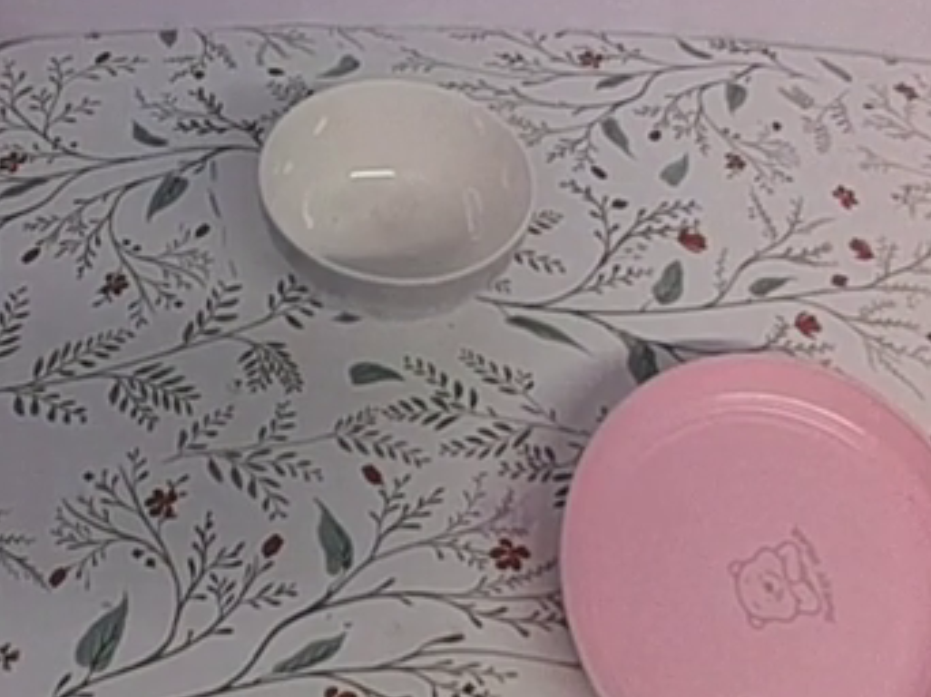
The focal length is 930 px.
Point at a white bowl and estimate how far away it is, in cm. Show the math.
Pixel: (398, 191)
Edges: (262, 198), (532, 198)
Apparent size = 532 - 262 = 270 px
Physical size ~ 11.4 cm
Depth = focal length * physical size / apparent size = 930 * 11.4 / 270 = 39.3 cm
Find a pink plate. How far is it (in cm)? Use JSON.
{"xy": [774, 548], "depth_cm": 34.8}
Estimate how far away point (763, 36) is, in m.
0.560
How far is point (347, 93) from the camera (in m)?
0.411
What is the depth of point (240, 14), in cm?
53.3
